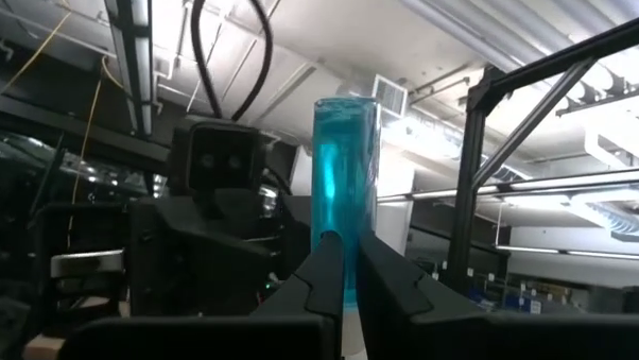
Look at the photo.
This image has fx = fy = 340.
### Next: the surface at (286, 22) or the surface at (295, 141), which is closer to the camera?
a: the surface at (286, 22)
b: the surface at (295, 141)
a

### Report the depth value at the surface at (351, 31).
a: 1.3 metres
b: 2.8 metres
b

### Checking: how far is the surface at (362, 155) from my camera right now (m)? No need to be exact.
0.1 metres

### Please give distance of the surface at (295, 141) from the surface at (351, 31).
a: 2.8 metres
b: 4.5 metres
a

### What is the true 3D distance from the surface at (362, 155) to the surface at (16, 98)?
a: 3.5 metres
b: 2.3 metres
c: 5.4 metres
c

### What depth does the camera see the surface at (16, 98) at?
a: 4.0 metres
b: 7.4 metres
a

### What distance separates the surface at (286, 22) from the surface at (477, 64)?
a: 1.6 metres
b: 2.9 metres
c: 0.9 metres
a

